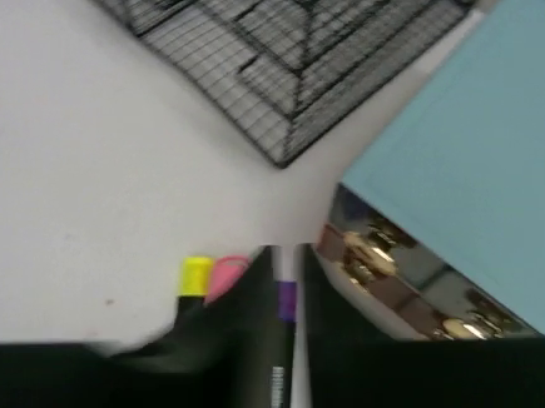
For the teal box at (526,165) versus the yellow highlighter at (196,269), the item nearer the tool tip is the teal box.
